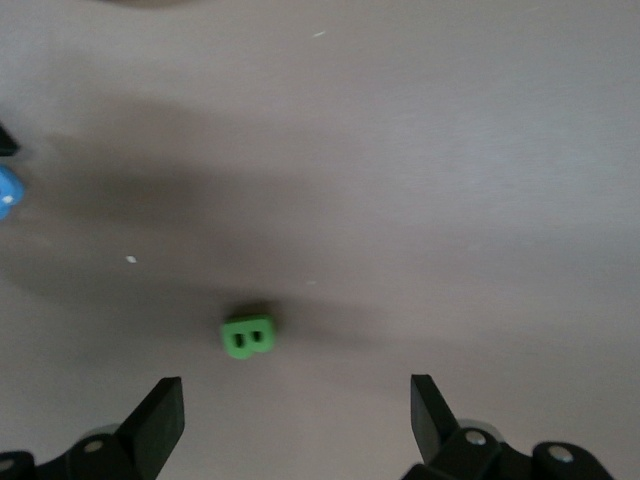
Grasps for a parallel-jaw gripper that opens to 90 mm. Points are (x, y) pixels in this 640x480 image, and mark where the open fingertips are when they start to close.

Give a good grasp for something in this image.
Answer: [[217, 366], [286, 298]]

